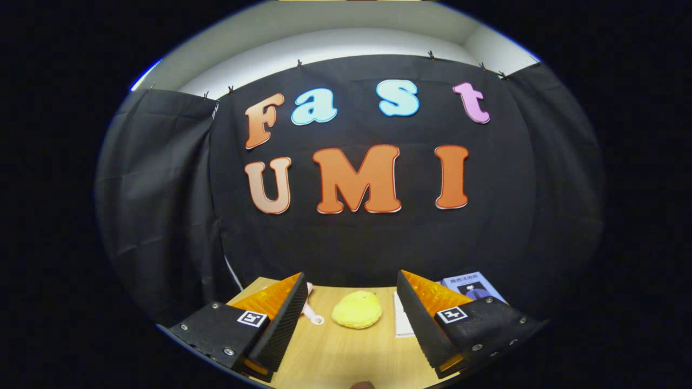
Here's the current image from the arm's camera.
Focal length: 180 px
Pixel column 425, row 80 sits 653 millimeters from the camera.
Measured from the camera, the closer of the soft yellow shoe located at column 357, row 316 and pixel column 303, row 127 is the soft yellow shoe located at column 357, row 316.
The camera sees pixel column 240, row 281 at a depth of 1021 millimeters.
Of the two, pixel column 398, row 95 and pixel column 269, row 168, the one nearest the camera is pixel column 398, row 95.
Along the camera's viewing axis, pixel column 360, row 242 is 832 millimeters out.
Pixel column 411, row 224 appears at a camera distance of 775 millimeters.
